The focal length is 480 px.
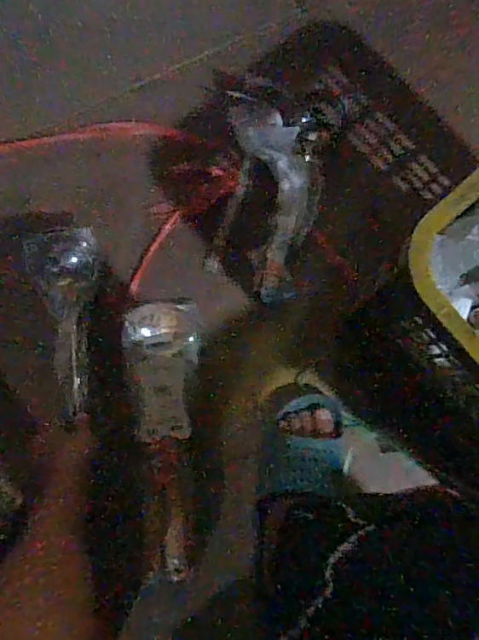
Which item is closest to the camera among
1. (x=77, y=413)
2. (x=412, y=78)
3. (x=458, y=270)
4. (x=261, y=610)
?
(x=458, y=270)

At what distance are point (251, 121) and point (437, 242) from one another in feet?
1.24

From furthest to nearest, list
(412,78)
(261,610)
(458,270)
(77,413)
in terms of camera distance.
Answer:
(412,78)
(77,413)
(261,610)
(458,270)

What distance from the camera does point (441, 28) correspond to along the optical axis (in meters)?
0.69

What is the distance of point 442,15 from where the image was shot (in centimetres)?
68.3

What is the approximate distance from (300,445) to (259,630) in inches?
8.99

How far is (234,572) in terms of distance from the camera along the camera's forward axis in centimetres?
61.1

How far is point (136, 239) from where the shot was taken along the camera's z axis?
29.20 inches

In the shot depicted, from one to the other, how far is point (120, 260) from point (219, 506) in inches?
15.07

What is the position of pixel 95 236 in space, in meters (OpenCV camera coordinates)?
(-0.217, -0.125, 0.717)

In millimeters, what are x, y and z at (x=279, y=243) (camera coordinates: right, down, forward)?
(60, -113, 708)

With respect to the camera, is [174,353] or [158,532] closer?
[158,532]

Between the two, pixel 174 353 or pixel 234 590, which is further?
pixel 174 353

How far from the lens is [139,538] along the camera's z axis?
24.05 inches

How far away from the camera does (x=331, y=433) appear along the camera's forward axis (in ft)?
2.18

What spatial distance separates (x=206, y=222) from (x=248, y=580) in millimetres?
513

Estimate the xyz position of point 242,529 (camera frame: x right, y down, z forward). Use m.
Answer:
(0.004, 0.276, 0.629)

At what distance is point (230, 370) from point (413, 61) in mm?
545

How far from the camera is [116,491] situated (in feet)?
2.06

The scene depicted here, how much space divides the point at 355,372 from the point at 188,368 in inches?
9.34

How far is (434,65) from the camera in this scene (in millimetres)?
715

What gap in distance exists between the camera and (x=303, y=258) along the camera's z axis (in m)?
0.71

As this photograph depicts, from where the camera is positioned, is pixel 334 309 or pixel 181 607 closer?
pixel 181 607
